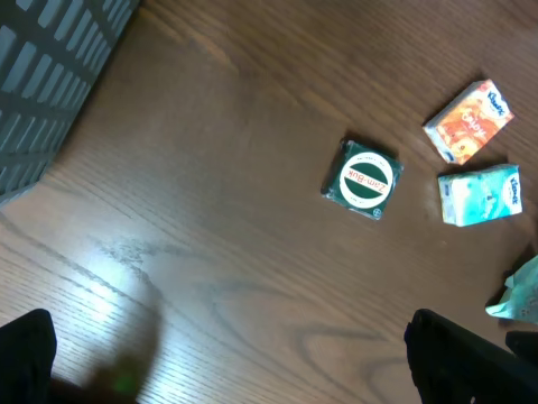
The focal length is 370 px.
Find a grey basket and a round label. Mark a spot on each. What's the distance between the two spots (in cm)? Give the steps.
Grey basket: pixel (5, 73), depth ≈ 17.4 cm
Round label: pixel (365, 174), depth ≈ 36.2 cm
Difference in the image plane ≈ 24.7 cm
Depth difference = 36.2 - 17.4 = 18.8 cm
Distance = sqrt(difference in the image plane^2 + depth difference^2) = sqrt(24.7^2 + 18.8^2) = 31.0 cm
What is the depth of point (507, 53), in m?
0.39
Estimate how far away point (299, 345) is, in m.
0.41
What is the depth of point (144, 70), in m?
0.36
